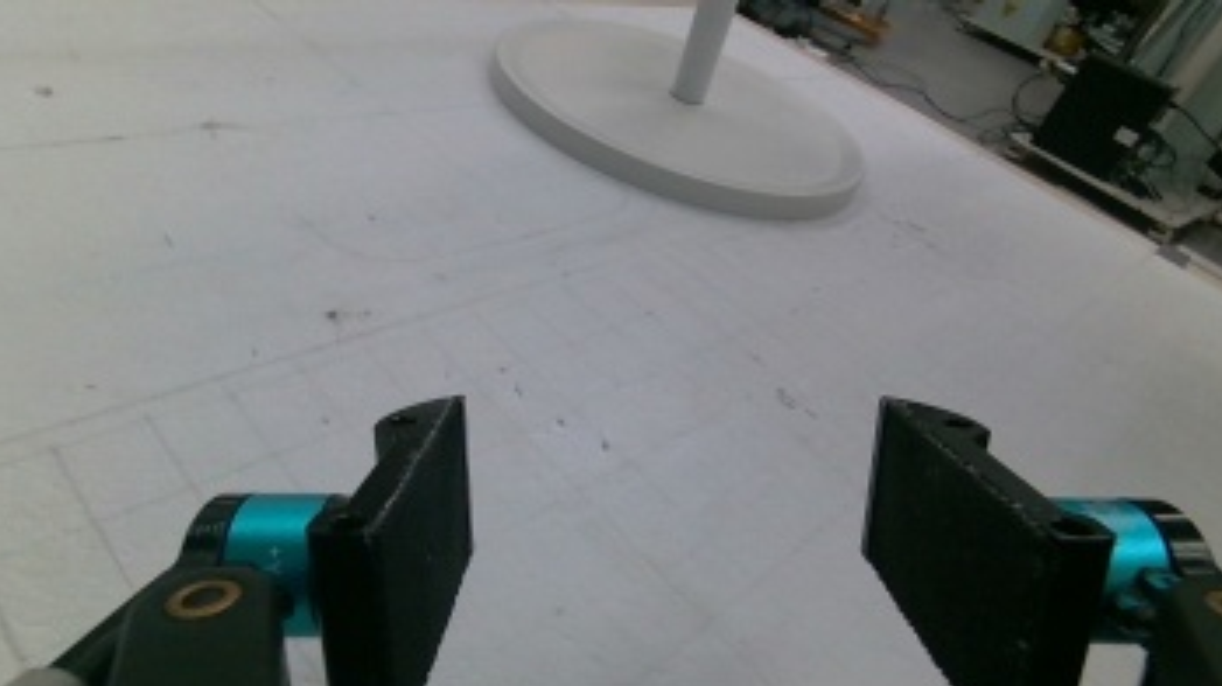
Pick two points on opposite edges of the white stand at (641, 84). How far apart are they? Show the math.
True size ~ 20.3 cm
Opposite edges: (497, 48), (844, 135)
Apparent size = sqrt((844 - 497)**2 + (135 - 48)**2) = 358 px
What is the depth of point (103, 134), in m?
0.263
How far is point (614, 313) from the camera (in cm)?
26.7
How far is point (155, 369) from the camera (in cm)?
19.4
